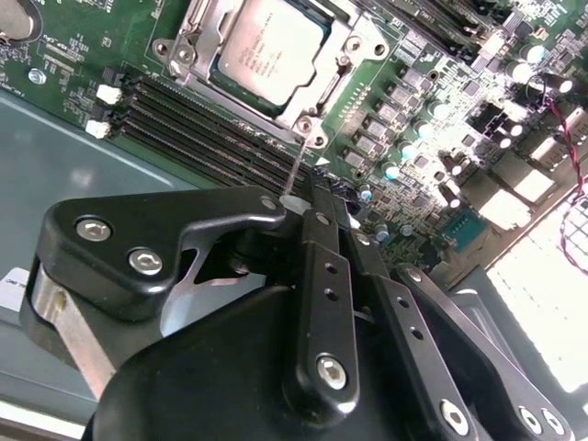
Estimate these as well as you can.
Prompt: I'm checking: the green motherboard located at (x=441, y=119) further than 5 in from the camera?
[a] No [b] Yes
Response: [b] Yes

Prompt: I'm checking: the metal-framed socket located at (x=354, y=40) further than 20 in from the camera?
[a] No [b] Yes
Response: [a] No

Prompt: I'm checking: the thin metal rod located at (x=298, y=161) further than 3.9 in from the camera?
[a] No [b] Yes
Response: [b] Yes

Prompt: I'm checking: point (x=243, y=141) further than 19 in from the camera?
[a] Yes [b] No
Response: [b] No

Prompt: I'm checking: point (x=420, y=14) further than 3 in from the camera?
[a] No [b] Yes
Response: [b] Yes

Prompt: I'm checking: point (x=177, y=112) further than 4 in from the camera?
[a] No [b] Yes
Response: [b] Yes

